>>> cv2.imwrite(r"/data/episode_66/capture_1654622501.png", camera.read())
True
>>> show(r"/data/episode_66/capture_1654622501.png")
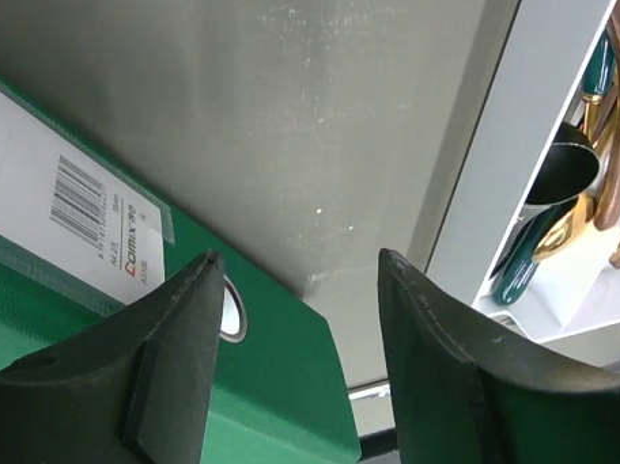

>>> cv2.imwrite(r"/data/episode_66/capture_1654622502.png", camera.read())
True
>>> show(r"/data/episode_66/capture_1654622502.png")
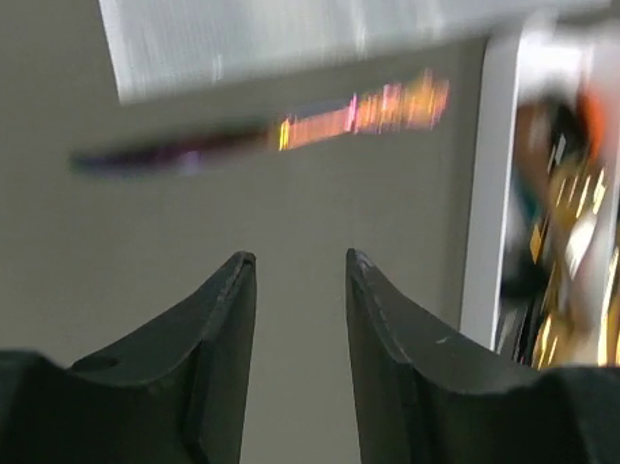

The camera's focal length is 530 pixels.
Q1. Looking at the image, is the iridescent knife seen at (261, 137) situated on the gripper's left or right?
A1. left

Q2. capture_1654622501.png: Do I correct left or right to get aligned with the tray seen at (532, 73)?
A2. right

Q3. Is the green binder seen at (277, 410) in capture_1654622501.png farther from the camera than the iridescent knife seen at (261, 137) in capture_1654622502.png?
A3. nope

